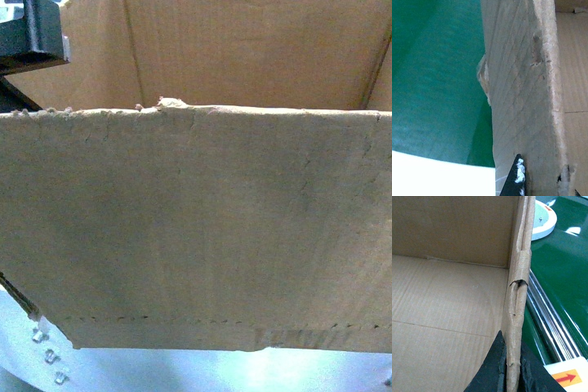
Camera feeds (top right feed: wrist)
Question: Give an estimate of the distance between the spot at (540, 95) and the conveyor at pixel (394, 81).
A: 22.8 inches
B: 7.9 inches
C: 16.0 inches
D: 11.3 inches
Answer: C

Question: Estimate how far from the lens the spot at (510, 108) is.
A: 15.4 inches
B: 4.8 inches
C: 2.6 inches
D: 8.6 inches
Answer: B

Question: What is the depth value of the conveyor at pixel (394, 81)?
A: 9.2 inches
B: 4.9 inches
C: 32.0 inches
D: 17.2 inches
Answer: D

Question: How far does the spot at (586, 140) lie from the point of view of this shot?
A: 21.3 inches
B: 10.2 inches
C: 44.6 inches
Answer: B

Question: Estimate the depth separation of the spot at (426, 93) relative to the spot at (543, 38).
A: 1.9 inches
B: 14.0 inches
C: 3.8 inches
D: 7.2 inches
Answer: B

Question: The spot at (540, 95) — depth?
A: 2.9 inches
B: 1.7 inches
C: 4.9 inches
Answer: A

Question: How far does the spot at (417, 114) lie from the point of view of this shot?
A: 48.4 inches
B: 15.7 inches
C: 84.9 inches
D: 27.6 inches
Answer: B

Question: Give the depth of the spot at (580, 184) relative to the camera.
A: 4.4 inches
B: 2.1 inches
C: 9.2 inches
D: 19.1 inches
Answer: C

